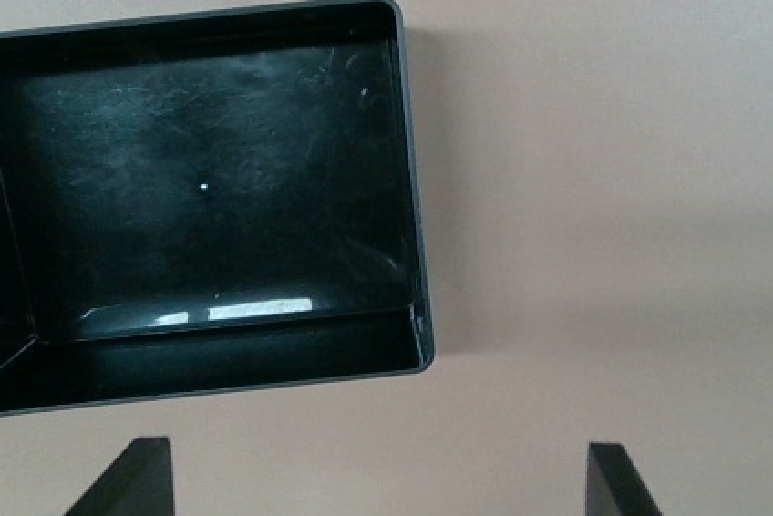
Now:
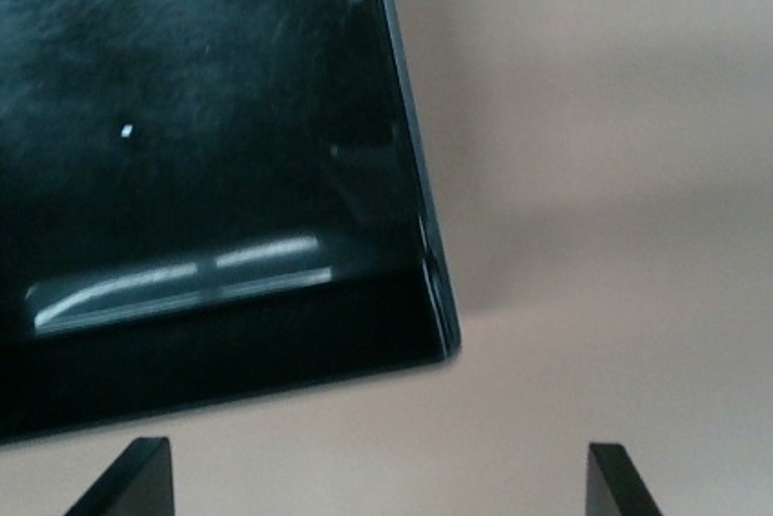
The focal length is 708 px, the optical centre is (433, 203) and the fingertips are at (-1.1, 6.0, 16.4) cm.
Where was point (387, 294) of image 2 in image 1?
[381, 326]
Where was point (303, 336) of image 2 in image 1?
[320, 345]
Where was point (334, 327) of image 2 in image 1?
[343, 341]
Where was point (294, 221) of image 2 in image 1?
[319, 266]
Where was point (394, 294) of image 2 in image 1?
[386, 326]
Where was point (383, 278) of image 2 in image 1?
[379, 315]
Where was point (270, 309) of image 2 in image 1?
[292, 329]
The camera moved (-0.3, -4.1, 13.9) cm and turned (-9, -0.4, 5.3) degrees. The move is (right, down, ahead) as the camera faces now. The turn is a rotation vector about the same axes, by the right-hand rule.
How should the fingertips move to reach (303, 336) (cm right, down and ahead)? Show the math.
Same point in image 1: (320, 345)
Lens distortion: small
Corrected for the turn = (320, 345) rotated by (9, 0.4, -5.3) degrees = (335, 241)
Parallax in y = 241 - 336 = -95 px
Pixels from centre = 241 - 203 = 38 px
Depth = (focal length * move down - pixels from centre * move ahead) / parallax = (708 * (-4.1) - 38 * 13.9) / (-95) = (-2902.8 - 528.2) / (-95) = -3431 / (-95) = 36.1 cm
Right of the camera = (x - centre x) * depth / focal length = (303 - 433) * 36.1 / 708 = -6.6 cm
Down from the camera = (y - centre y) * depth / focal length = (336 - 203) * 36.1 / 708 = 6.8 cm
Offset = (right, down, depth) - fingertips = (-6.6, 6.8, 36.1) - (-1.1, 6.0, 16.4) = (-5.5, 0.8, 19.7) cm
Between the fingers? no
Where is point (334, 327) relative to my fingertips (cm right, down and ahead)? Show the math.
Same point in image 1: (343, 341)
Lens distortion: small
Corrected for the turn = (343, 341) rotated by (9, 0.4, -5.3) degrees = (357, 235)
Parallax in y = 235 - 327 = -92 px
Pixels from centre = 235 - 203 = 32 px
Depth = (focal length * move down - pixels from centre * move ahead) / parallax = (708 * (-4.1) - 32 * 13.9) / (-92) = (-2902.8 - 444.8) / (-92) = -3347.6 / (-92) = 36.4 cm
Right of the camera = (x - centre x) * depth / focal length = (334 - 433) * 36.4 / 708 = -5.1 cm
Down from the camera = (y - centre y) * depth / focal length = (327 - 203) * 36.4 / 708 = 6.4 cm
Offset = (right, down, depth) - fingertips = (-5.1, 6.4, 36.4) - (-1.1, 6.0, 16.4) = (-4.0, 0.4, 20.0) cm
Between the fingers? no
